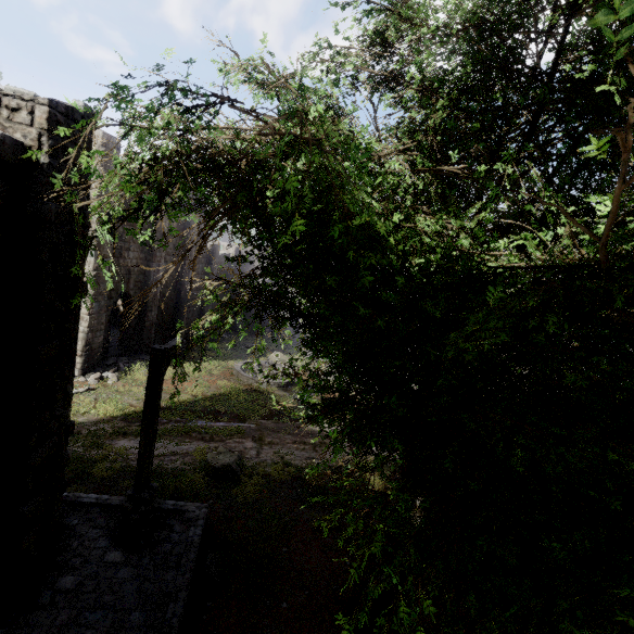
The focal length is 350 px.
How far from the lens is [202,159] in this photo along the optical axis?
2.45 m

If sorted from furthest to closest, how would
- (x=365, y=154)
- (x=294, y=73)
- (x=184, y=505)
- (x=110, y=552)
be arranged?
1. (x=184, y=505)
2. (x=110, y=552)
3. (x=294, y=73)
4. (x=365, y=154)

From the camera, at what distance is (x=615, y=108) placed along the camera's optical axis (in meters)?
3.65

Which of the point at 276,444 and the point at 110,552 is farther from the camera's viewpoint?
the point at 276,444

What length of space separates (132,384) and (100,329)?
144 inches

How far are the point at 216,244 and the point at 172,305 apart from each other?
7.79 meters

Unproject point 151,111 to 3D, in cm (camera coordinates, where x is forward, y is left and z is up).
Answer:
(173, 83, 102)

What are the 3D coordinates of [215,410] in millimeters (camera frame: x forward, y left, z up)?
(17007, 5034, -4647)

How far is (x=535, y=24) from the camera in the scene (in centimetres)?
345

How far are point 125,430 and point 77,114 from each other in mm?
11936

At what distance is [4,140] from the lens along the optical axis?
15.6 feet

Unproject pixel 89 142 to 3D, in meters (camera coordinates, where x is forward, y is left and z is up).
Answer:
(6.24, 4.11, 3.14)

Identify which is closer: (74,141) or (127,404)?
(74,141)

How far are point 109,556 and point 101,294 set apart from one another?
14.3 meters

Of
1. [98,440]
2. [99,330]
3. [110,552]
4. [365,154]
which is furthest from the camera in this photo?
[99,330]

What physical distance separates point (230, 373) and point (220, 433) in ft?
26.1

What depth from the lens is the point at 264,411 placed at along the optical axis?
58.0 feet

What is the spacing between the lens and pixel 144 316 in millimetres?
22762

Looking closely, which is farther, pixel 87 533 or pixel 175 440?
pixel 175 440

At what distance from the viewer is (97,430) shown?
13.6 meters

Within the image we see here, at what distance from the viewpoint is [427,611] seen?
216 centimetres

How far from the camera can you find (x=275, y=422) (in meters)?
16.8

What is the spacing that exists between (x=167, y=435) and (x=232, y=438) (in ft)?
8.59
